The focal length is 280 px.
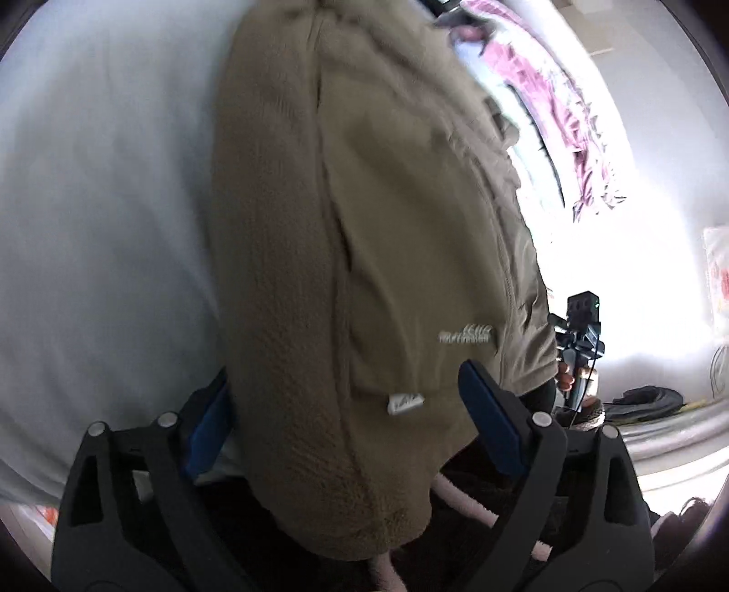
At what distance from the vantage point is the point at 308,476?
0.078 meters

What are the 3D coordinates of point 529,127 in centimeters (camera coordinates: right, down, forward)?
(50.3, -46.8, 58.8)

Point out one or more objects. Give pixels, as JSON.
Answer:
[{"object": "large khaki jacket", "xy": [364, 227]}, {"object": "white sheet", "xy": [100, 205]}, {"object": "pink-purple quilt", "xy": [569, 105]}]

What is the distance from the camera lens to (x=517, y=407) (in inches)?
2.91

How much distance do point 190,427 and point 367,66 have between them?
0.744 ft

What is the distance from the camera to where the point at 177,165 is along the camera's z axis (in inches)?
3.71

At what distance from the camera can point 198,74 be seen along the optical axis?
100mm

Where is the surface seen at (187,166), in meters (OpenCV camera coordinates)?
(-0.073, -0.054, 0.097)

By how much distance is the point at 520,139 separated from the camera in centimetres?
63.1

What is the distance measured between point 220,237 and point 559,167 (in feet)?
3.108

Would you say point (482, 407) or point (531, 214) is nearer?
point (482, 407)

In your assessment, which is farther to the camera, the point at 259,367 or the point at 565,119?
the point at 565,119

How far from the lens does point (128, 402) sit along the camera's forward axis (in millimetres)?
72

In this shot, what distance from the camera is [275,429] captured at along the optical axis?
8.0cm

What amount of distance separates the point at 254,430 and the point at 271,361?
26mm

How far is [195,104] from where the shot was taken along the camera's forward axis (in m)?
0.100

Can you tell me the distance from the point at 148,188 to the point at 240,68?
2.81 inches

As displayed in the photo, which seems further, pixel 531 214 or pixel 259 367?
pixel 531 214
